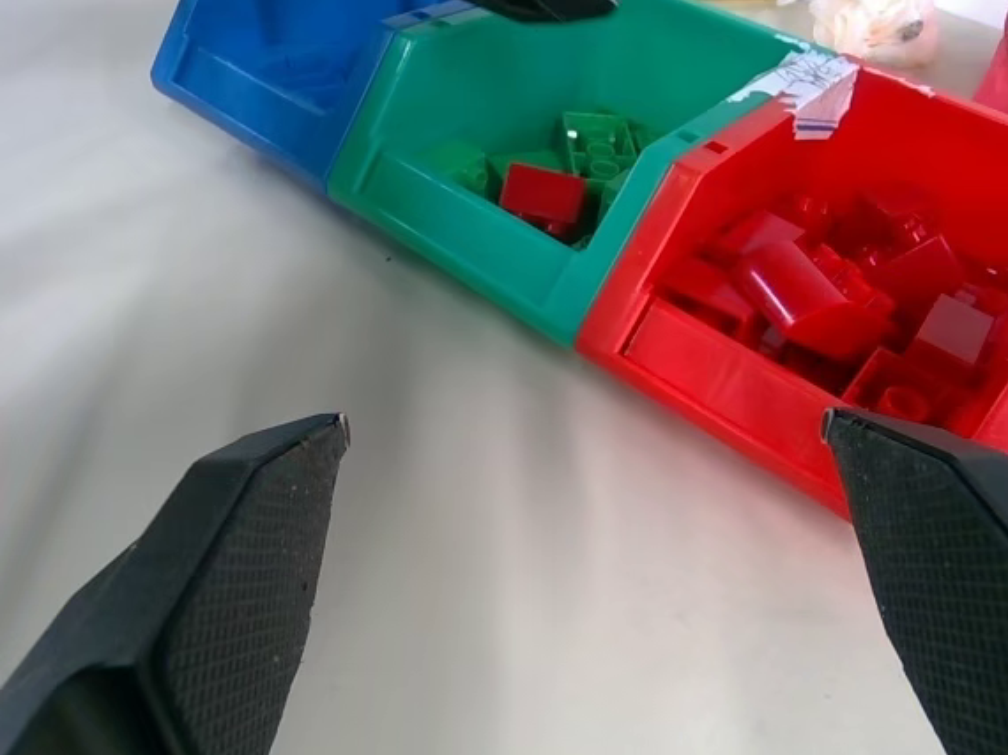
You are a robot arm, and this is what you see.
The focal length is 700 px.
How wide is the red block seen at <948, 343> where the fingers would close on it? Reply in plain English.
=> About 19 mm across.
